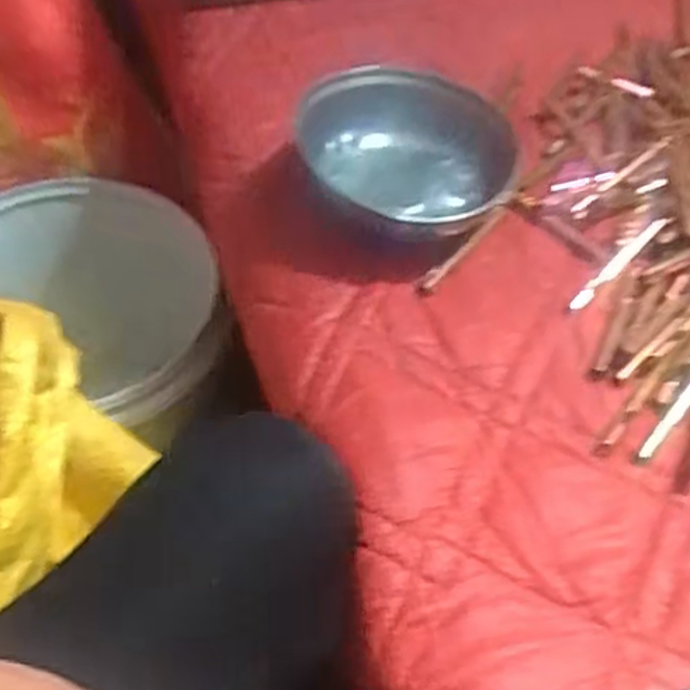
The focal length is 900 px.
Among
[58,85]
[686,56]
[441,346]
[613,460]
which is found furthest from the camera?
[58,85]

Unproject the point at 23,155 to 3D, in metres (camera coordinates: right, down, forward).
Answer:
(-0.297, -0.174, 0.896)

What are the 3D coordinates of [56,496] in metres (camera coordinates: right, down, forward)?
(-0.173, 0.093, 0.558)

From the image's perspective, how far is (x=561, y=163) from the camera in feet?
2.097

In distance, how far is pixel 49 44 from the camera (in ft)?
2.954

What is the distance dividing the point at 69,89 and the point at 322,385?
1.757 feet

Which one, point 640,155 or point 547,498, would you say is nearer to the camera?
point 547,498

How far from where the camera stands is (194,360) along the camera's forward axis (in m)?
0.726

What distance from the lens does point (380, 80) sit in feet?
2.151

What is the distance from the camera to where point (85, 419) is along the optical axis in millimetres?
593

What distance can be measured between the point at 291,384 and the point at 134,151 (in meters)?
0.505

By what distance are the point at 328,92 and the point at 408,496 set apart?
0.315 metres

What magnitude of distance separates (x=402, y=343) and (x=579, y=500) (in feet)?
0.466

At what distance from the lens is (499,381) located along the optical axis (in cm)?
52.8

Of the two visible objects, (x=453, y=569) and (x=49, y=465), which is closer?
(x=453, y=569)

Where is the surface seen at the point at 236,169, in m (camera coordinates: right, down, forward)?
(-0.075, -0.124, 0.665)

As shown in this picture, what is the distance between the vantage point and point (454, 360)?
1.753 feet

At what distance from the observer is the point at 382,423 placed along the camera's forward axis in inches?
19.78

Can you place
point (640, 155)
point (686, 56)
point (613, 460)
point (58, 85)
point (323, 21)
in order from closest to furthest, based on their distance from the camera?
point (613, 460), point (640, 155), point (686, 56), point (323, 21), point (58, 85)

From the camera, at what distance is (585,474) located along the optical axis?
0.484 m

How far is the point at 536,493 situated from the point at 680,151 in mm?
285

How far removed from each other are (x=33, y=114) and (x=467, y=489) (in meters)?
0.652
